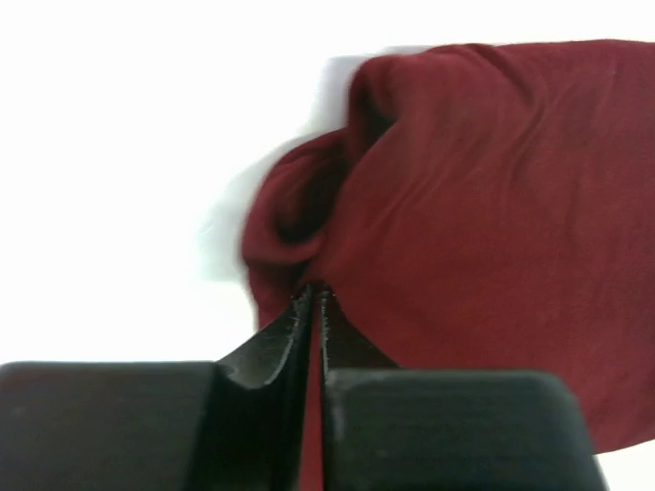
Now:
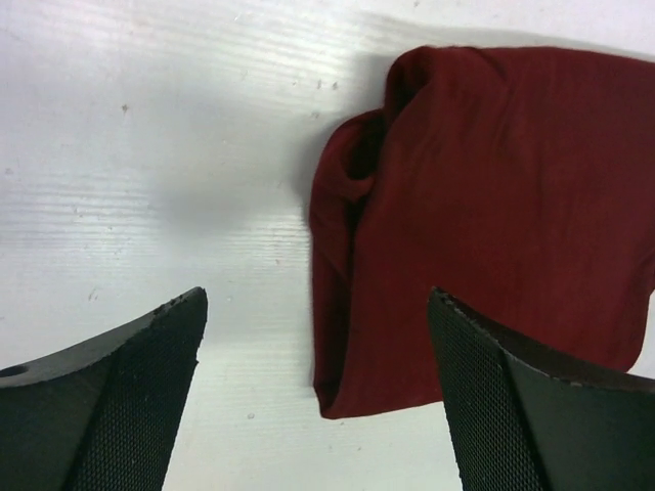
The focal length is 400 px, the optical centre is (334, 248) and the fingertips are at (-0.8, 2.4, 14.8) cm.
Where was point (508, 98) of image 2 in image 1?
[531, 117]
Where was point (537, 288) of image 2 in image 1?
[554, 360]
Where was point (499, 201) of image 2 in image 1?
[510, 255]
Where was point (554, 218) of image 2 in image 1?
[586, 274]
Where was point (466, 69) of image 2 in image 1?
[463, 83]
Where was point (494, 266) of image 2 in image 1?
[498, 337]
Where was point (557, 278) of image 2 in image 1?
[582, 347]
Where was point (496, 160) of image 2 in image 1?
[509, 202]
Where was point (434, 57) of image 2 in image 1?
[413, 72]
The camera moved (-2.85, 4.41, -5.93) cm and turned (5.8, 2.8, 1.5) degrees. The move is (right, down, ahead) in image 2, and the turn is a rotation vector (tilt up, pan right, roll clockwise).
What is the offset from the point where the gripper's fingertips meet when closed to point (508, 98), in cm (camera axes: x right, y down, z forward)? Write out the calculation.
Match in image 1: (531, 117)
Lens distortion: small
Corrected for the turn = (531, 117) rotated by (-5.8, -2.8, -1.5) degrees = (499, 158)
Disparity in y = 158 − 98 = 60 px
Pixels from centre = 158 − 248 = -90 px
Depth = (focal length × move down − pixels from centre × move ahead) ÷ disparity = (400 × 4.41 − (-90) × (-5.93)) ÷ 60 = (1764 − 533.7) ÷ 60 = 1230.3 ÷ 60 = 20.5 cm
Right of the camera = (x − centre x) × depth ÷ focal length = (508 − 334) × 20.5 ÷ 400 = 8.9 cm
Down from the camera = (y − centre y) × depth ÷ focal length = (98 − 248) × 20.5 ÷ 400 = -7.7 cm
From the fingertips = (right, down, depth) − fingertips = (8.9, -7.7, 20.5) − (-0.8, 2.4, 14.8) = (9.7, -10.1, 5.7) cm
Between the fingers? no
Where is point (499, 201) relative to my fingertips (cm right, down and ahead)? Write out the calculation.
Match in image 1: (510, 255)
Lens distortion: small
Corrected for the turn = (510, 255) rotated by (-5.8, -2.8, -1.5) degrees = (489, 291)
Disparity in y = 291 − 201 = 90 px
Pixels from centre = 291 − 248 = 43 px
Depth = (focal length × move down − pixels from centre × move ahead) ÷ disparity = (400 × 4.41 − 43 × (-5.93)) ÷ 90 = (1764 − (-254.99)) ÷ 90 = 2018.99 ÷ 90 = 22.4 cm
Right of the camera = (x − centre x) × depth ÷ focal length = (499 − 334) × 22.4 ÷ 400 = 9.2 cm
Down from the camera = (y − centre y) × depth ÷ focal length = (201 − 248) × 22.4 ÷ 400 = -2.6 cm
From the fingertips = (right, down, depth) − fingertips = (9.2, -2.6, 22.4) − (-0.8, 2.4, 14.8) = (10.0, -5.0, 7.6) cm
Between the fingers? no
